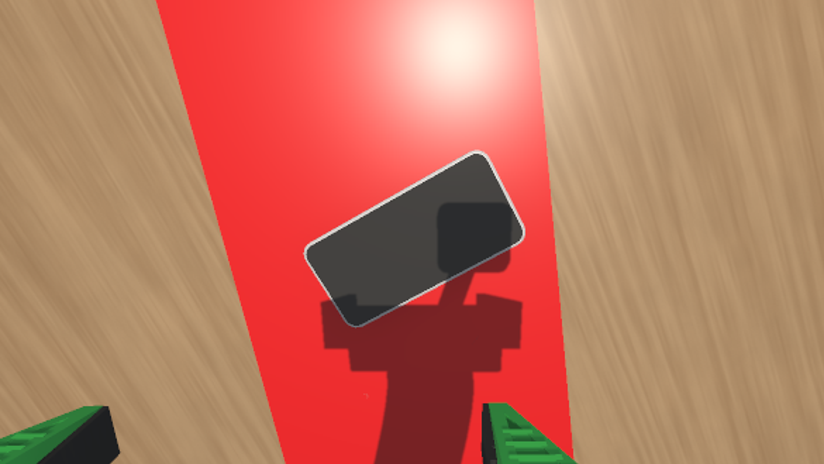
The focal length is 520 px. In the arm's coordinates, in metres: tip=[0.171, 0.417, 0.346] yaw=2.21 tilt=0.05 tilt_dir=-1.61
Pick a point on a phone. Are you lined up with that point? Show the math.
Phone: at (416, 240)
Going straight down, the gripper lands at: (414, 221)
Gap right in the image ≈ 0.000 m
Gap up in the image ≈ -0.013 m
Image right, in the arm's axes = (cos(yaw), sin(yaw)) = (cos(2.21), sin(2.21)) = (-0.597, 0.803)
Image up, in the arm's axes = (-sin(yaw), cos(yaw)) = (-0.803, -0.597)
Move = gap right × image right + gap up × image up = 0.000 × (-0.597, 0.803) + (-0.013) × (-0.803, -0.597) = (0.010, 0.008) m
Target = tip + move = (0.171, 0.417) + (0.010, 0.008) = (0.181, 0.425) m
Distance to move = √(0.010² + 0.008²) = 0.013 m
Lined up (within 0.02 m)? 0.013 < 0.02, so yes
